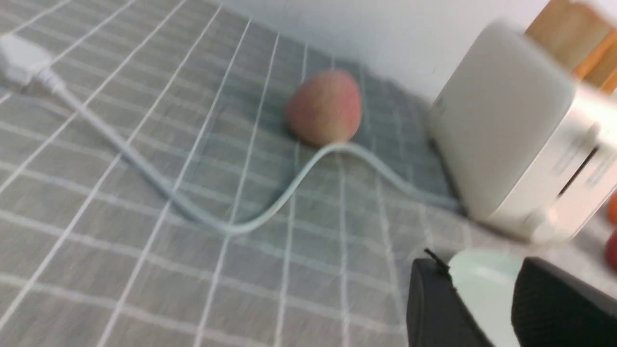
(1) Check which of the spot at pixel 539,248 and the spot at pixel 231,306 is farther from the camera.
Solution: the spot at pixel 539,248
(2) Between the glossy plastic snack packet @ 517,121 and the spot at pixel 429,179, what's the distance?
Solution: glossy plastic snack packet not found
(3) which one is more distant the spot at pixel 401,99 or the spot at pixel 595,149
Solution: the spot at pixel 401,99
(4) is there a peach here
Solution: yes
